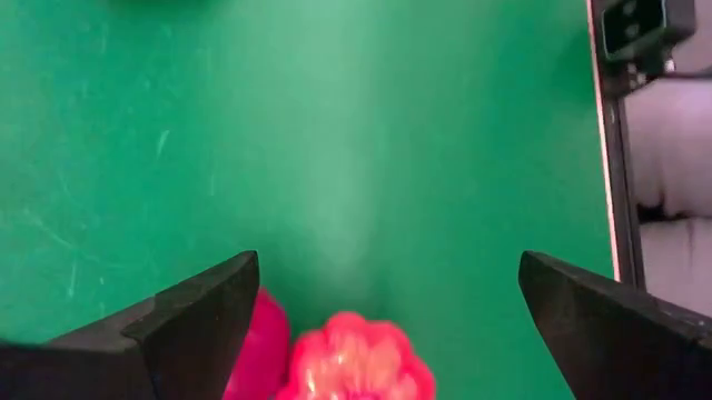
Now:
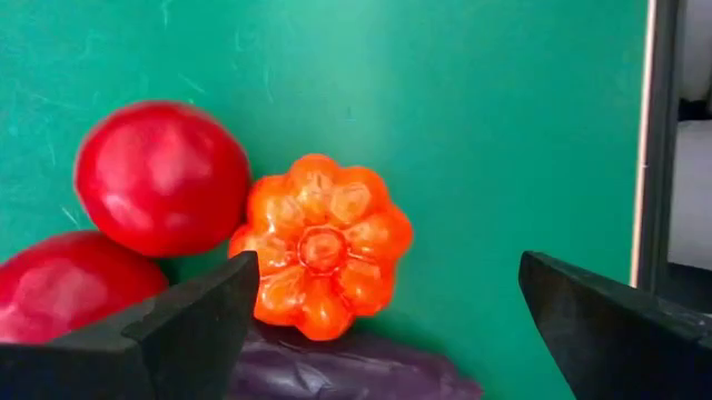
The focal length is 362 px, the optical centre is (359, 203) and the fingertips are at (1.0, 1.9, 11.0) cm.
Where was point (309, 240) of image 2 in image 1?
out of view
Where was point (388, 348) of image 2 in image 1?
out of view
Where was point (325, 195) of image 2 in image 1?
[363, 360]
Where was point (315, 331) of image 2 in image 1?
out of view
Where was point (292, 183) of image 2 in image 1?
[331, 348]
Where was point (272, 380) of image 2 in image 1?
out of view
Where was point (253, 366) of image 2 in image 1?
out of view
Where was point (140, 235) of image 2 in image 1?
out of view
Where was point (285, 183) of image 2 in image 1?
[325, 348]
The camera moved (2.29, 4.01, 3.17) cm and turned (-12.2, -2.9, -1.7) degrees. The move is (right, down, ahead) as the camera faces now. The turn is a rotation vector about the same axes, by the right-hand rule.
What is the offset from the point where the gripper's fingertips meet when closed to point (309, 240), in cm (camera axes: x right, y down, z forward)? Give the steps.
Match in image 1: out of view, so can't triangulate
Depth by eye ~ 15.3 cm
Right of the camera = (x - centre x) * depth / focal length = (309 - 359) * 15.3 / 362 = -2.1 cm
Down from the camera = (y - centre y) * depth / focal length = (240 - 203) * 15.3 / 362 = 1.6 cm
Offset = (right, down, depth) - fingertips = (-2.1, 1.6, 15.3) - (1.0, 1.9, 11.0) = (-3.1, -0.3, 4.3) cm
Between the fingers? no
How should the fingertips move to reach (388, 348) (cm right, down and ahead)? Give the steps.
Match in image 1: out of view, so can't triangulate
Depth by eye ~ 18.9 cm
Right of the camera = (x - centre x) * depth / focal length = (388 - 359) * 18.9 / 362 = 1.5 cm
Down from the camera = (y - centre y) * depth / focal length = (348 - 203) * 18.9 / 362 = 7.6 cm
Offset = (right, down, depth) - fingertips = (1.5, 7.6, 18.9) - (1.0, 1.9, 11.0) = (0.5, 5.7, 7.9) cm
Between the fingers? no
